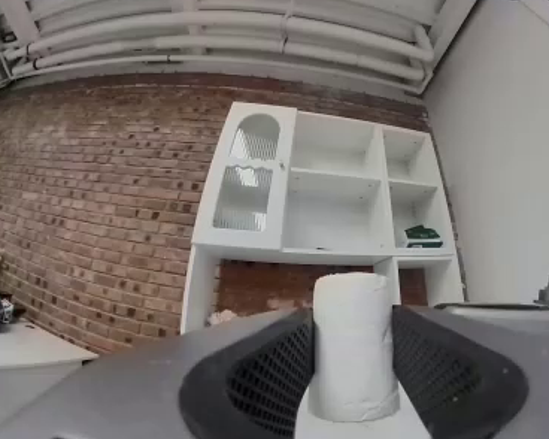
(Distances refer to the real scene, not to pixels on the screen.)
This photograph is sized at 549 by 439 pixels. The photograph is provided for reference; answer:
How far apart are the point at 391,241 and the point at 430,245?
191 millimetres

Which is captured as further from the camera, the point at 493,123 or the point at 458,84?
the point at 458,84

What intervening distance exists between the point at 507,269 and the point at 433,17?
6.241ft

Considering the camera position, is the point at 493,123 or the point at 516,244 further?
the point at 493,123

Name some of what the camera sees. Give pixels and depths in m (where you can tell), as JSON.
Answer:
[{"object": "small white roll", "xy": [354, 347], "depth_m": 0.099}, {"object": "brick wall", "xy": [84, 230]}]

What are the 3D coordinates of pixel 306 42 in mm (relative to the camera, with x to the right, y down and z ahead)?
(142, -1220, 1301)

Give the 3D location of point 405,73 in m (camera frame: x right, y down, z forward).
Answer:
(0.878, -1.068, 1.233)

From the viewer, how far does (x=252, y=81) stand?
1598 millimetres

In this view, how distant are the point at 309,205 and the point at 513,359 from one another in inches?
43.68

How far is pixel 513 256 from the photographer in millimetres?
674

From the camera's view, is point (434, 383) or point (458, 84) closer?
point (434, 383)

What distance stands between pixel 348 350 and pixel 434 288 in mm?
1074

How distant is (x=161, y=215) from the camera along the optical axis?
125.2 centimetres

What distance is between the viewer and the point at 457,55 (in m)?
1.023

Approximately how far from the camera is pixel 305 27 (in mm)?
1137

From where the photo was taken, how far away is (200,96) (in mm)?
1554

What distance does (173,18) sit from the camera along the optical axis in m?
1.198

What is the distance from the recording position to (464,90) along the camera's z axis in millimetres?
994
